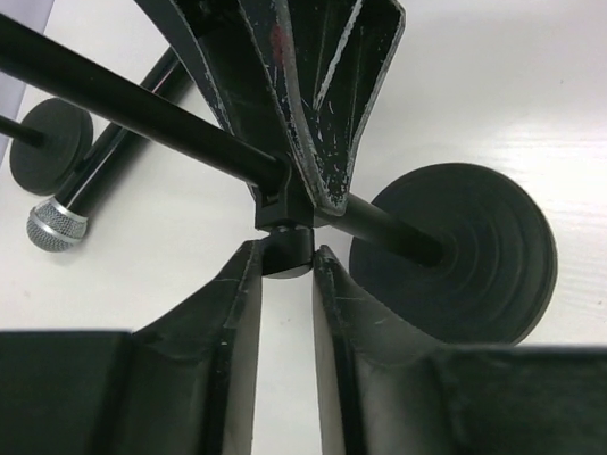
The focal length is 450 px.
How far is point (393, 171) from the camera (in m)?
0.328
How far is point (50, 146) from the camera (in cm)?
46.3
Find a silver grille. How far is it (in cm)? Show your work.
Pixel: (56, 228)
Edges: (29, 213), (77, 241)
Size in pixels = sqrt((77 - 29)**2 + (241 - 213)**2) = 56 px
Actual size ~ 4.8 cm
Distance from the camera = focal length * actual size / size in pixels = 450 * 4.8 / 56 = 38.6 cm
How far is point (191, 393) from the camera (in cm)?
4.9
